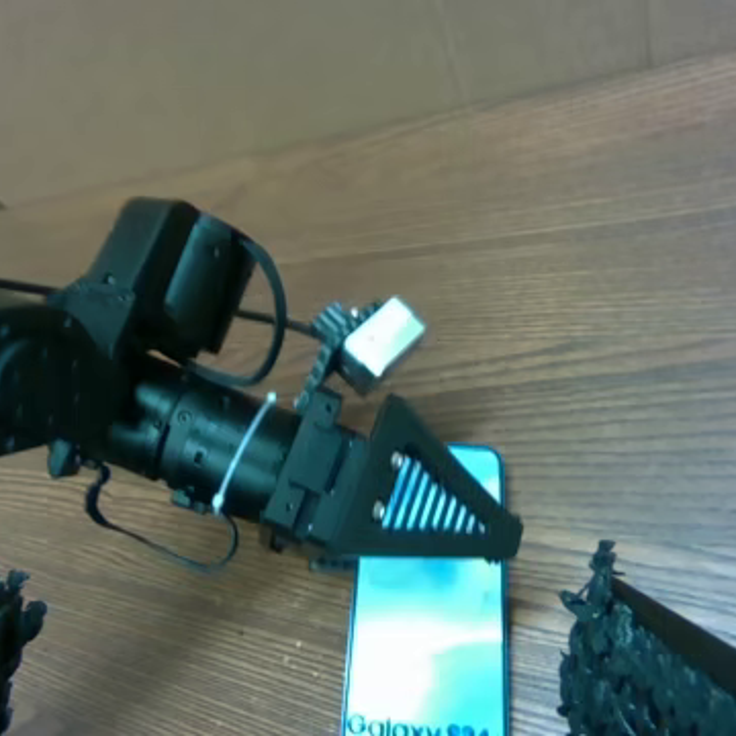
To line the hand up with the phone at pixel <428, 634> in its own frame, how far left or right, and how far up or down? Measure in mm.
Right 58 mm, then down 173 mm.
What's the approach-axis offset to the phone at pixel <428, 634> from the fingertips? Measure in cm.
15.9 cm.
